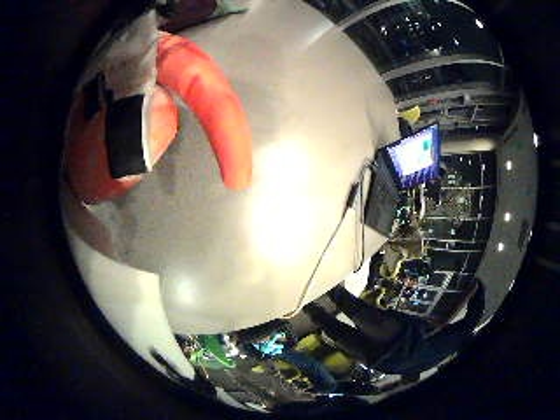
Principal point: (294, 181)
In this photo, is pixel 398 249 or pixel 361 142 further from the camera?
pixel 398 249

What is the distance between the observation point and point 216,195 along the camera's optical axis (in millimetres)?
134

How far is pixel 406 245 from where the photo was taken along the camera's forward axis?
94.5 centimetres

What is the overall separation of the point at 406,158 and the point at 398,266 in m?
2.960

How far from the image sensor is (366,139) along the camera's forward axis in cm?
37.5

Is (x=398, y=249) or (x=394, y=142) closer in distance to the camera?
(x=394, y=142)

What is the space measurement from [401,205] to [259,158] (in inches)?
30.46

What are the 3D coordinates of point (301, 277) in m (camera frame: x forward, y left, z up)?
(0.204, -0.008, -0.189)

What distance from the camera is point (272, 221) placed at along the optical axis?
176mm

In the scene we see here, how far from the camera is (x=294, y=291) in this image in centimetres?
19.2

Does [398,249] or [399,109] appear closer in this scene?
[398,249]

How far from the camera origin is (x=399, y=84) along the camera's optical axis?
235.1 centimetres

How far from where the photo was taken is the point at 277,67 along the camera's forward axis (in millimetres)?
186

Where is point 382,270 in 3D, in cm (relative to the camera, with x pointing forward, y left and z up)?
(209.4, -182.0, -204.2)

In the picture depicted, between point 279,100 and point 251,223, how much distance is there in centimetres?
18.3

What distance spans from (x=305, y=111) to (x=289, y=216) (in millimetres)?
181

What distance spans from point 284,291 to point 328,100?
1.271ft

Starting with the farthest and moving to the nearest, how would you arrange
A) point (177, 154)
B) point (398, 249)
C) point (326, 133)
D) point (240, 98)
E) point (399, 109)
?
point (399, 109) > point (398, 249) > point (326, 133) > point (240, 98) > point (177, 154)

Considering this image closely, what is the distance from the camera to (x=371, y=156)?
0.395m

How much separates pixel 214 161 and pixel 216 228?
0.252 ft

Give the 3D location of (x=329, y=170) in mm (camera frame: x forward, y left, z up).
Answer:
(255, -64, 9)

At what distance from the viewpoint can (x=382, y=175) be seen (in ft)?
1.332

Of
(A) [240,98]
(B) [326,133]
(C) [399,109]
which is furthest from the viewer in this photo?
(C) [399,109]
